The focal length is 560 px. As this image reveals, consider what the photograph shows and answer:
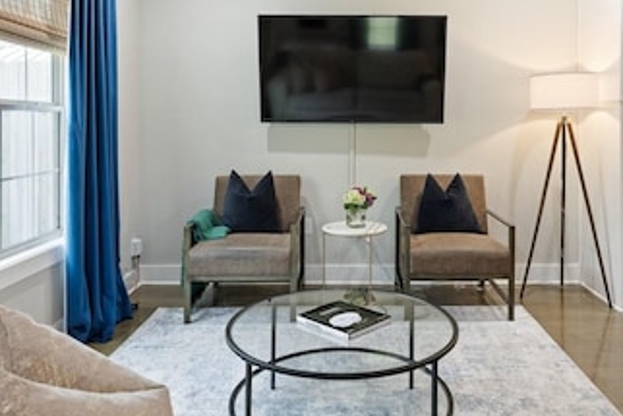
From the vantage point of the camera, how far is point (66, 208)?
10.8ft

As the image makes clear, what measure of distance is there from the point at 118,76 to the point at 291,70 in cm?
119

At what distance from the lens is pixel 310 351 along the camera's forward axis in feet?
7.51

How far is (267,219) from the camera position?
4.03 metres

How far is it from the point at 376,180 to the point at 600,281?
70.1 inches

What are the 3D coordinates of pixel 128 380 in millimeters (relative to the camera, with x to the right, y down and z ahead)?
(-313, 292, 1066)

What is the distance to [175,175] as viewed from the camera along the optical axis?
4431 mm

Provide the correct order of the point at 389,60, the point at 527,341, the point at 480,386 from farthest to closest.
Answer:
1. the point at 389,60
2. the point at 527,341
3. the point at 480,386

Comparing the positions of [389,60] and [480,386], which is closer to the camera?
[480,386]

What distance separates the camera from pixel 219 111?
4.36m

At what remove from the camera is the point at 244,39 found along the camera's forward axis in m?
4.25

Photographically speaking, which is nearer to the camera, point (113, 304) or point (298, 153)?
point (113, 304)

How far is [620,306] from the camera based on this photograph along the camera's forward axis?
12.0 feet

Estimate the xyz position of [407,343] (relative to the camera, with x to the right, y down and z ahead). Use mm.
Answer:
(409, 548, 2389)

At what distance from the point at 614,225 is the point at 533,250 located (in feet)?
2.07

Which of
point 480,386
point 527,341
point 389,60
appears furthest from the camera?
point 389,60

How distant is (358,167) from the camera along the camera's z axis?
14.2 ft

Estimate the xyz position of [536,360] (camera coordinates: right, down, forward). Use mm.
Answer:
(1176, 776, 2922)

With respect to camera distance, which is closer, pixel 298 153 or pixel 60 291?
pixel 60 291

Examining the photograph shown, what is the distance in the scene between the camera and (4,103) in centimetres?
288

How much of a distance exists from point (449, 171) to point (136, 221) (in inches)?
95.3

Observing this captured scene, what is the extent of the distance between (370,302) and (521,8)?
9.31 ft

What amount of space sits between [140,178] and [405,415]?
2838mm
